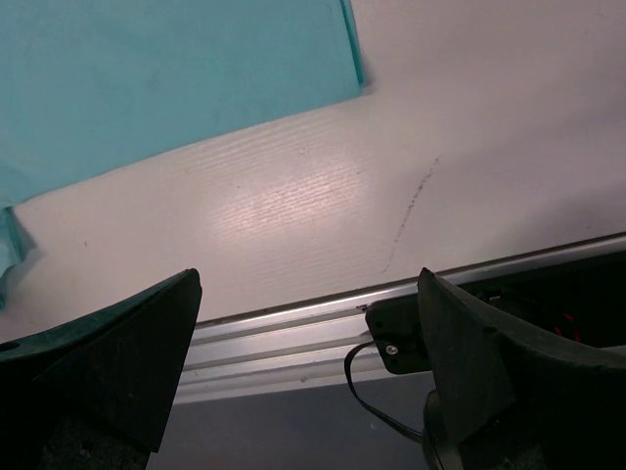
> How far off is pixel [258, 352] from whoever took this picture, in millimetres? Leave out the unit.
373
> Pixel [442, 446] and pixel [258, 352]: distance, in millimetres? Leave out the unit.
225
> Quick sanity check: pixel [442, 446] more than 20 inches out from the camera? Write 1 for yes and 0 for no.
0
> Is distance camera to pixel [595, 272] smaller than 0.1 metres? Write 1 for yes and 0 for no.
0
